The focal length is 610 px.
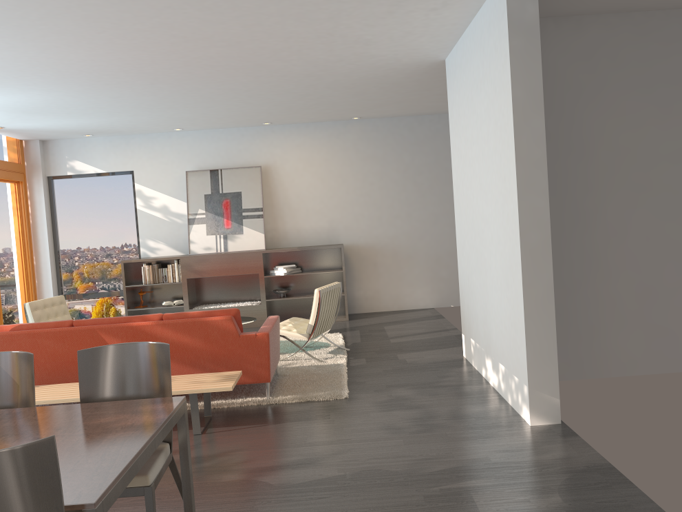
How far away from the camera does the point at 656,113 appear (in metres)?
5.25

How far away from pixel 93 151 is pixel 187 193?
1697 millimetres

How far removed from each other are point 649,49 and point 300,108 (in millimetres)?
4663

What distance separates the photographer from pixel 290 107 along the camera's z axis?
8.41 metres

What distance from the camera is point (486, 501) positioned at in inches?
128

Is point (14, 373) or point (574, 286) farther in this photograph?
point (574, 286)

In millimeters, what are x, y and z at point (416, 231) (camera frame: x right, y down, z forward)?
(1227, -406, 9972)

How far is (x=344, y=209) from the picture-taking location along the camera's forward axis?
9.94 metres

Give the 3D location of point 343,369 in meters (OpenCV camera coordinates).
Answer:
(0.03, 1.15, 6.22)

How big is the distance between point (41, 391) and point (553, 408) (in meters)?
3.91

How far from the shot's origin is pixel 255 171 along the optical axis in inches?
384

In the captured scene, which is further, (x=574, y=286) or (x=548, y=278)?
(x=574, y=286)

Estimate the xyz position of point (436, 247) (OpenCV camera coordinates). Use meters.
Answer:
(1.57, -0.14, 9.99)

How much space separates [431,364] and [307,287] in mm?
3917

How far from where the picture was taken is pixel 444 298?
10044 millimetres

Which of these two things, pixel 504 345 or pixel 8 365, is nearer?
pixel 8 365

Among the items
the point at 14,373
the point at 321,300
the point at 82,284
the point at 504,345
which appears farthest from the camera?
the point at 82,284

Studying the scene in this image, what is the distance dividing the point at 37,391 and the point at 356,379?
276cm

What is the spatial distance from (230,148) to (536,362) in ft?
22.6

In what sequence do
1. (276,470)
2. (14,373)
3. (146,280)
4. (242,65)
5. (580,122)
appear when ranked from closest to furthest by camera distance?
(14,373), (276,470), (580,122), (242,65), (146,280)

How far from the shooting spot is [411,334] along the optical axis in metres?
7.94

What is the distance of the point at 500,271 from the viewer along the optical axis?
15.8 ft

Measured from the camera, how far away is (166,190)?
990 centimetres
